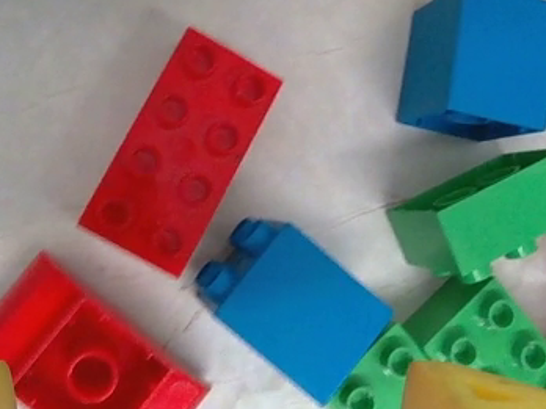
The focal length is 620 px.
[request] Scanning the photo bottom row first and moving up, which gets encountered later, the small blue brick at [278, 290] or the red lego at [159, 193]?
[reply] the red lego
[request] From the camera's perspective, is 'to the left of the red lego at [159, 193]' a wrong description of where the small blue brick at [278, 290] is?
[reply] yes
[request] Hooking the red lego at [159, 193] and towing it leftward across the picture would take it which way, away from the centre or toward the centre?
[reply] away from the centre
